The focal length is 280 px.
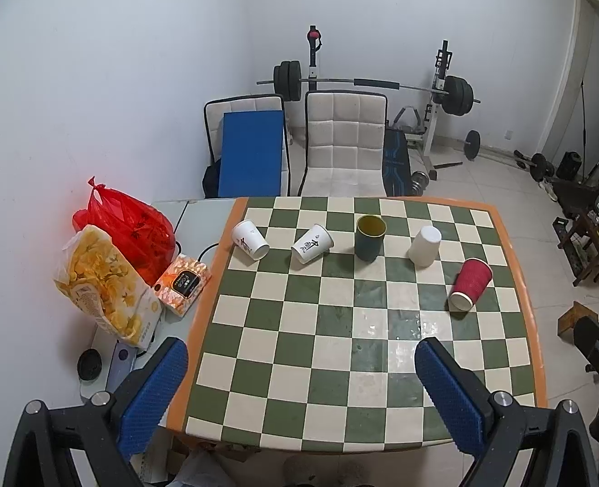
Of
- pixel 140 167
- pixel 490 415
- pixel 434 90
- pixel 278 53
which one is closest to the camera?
pixel 490 415

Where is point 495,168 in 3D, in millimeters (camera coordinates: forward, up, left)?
(2270, 793, -2001)

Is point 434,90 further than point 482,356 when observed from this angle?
Yes

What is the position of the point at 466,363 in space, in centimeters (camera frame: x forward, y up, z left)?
(51.6, -27.1, -38.6)

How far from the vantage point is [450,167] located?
2.235m

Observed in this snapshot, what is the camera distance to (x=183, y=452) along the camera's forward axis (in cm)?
84.8

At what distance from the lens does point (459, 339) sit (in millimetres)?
556

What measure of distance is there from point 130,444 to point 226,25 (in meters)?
1.946

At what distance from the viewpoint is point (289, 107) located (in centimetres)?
231.5

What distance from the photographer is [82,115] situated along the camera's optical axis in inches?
20.21

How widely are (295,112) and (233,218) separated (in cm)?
188.5

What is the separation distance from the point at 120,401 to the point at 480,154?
3.213 meters

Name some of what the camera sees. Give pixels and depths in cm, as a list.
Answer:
- barbell rack (371, 83): 180.8 cm
- red ribbed cup (470, 284): 57.4 cm
- dark green cup (369, 237): 63.3 cm
- snack bag (105, 285): 46.4 cm
- plain white cup (425, 246): 64.8 cm
- red plastic bag (130, 226): 62.2 cm

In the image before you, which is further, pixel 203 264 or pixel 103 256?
pixel 203 264

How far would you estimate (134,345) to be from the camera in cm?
53.2

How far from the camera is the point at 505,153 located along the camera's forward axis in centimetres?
235.3

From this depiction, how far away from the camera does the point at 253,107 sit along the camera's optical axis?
1267 millimetres

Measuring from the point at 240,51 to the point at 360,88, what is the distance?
106.1 cm
